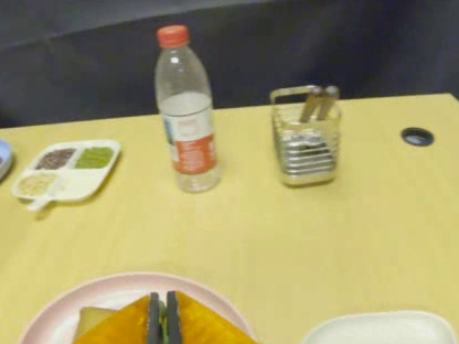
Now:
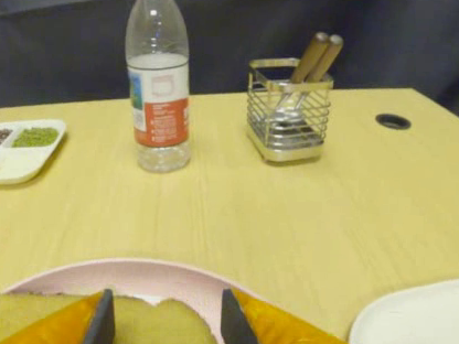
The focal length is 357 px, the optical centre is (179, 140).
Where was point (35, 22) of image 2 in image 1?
[90, 42]
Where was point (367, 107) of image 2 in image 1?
[396, 119]
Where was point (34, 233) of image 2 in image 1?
[92, 245]
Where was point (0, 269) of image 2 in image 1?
[65, 274]
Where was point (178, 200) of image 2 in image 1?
[204, 219]
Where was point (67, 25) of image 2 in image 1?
[119, 43]
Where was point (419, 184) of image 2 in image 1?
[420, 210]
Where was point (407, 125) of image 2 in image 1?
[430, 140]
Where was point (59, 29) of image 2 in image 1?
[112, 47]
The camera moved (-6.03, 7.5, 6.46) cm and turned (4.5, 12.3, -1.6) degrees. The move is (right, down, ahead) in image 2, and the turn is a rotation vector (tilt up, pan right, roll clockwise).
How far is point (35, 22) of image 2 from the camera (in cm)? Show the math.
In image 1: (90, 42)
Lens distortion: too large to triangulate
Depth by eye ≈ 66.2 cm
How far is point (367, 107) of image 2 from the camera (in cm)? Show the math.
In image 1: (396, 119)
Lens distortion: too large to triangulate
Depth by eye ≈ 53.8 cm
